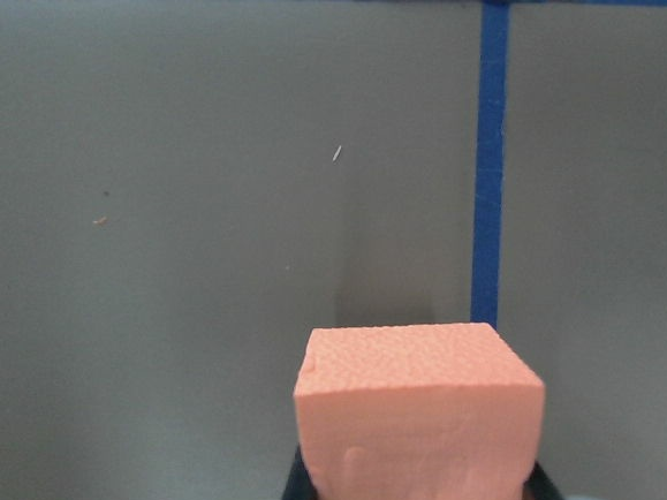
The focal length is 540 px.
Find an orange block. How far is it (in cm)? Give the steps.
Pixel: (421, 417)
Opposite edges: (300, 438), (538, 438)
Size in the image = 538 - 300 = 238 px
Physical size: about 5.9 cm
Depth = focal length * physical size / size in the image = 540 * 5.9 / 238 = 13.4 cm
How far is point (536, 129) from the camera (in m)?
0.195
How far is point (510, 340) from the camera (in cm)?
20.0
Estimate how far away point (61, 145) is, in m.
0.193
